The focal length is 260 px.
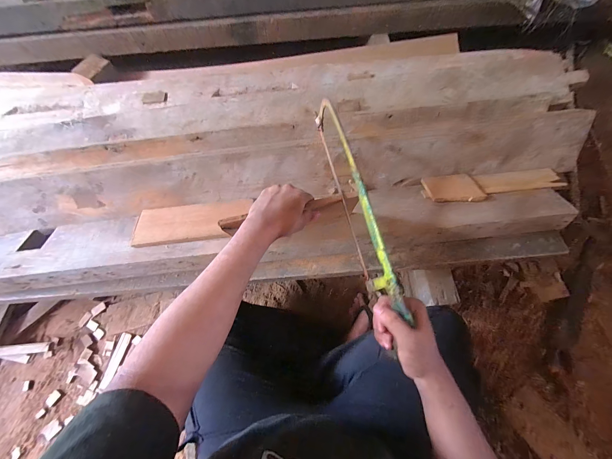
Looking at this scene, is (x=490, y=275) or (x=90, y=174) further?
(x=490, y=275)

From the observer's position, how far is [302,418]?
1.332 feet

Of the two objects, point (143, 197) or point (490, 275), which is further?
point (490, 275)

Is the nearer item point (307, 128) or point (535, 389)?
point (307, 128)

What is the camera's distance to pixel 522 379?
715mm

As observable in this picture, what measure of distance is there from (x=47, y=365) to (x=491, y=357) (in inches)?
52.50

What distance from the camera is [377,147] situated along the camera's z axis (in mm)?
580

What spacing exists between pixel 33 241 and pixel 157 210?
291mm

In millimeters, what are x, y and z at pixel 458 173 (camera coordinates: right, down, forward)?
(368, -135, 621)

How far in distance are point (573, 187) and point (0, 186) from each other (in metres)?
1.648

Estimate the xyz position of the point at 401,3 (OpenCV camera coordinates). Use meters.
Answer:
(0.304, -0.718, 0.822)

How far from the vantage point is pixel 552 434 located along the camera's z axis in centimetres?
67.4

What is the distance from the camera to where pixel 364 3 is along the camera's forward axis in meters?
0.832

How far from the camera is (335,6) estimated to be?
0.840 metres

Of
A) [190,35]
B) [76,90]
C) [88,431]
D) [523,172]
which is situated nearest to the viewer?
[88,431]

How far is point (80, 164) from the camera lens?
23.82 inches

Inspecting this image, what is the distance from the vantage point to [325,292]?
0.821 metres

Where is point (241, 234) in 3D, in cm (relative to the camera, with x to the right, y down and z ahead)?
(-9.4, 0.7, 37.9)

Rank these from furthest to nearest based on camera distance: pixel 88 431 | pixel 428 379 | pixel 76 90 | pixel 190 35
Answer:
pixel 190 35
pixel 76 90
pixel 428 379
pixel 88 431

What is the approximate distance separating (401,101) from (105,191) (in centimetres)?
74.8

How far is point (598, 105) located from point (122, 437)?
2.032 meters

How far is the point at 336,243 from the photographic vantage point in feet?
1.783

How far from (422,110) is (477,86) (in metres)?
0.201
